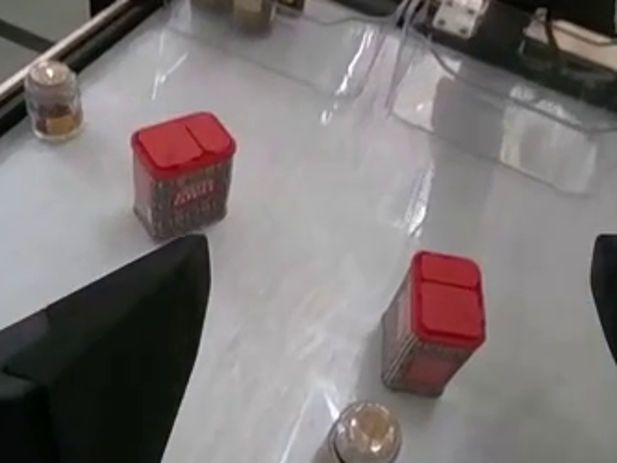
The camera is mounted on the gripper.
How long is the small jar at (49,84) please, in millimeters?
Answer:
65 mm.
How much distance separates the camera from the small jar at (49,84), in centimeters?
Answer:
46.9 cm.
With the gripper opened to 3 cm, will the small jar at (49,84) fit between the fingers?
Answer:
No.
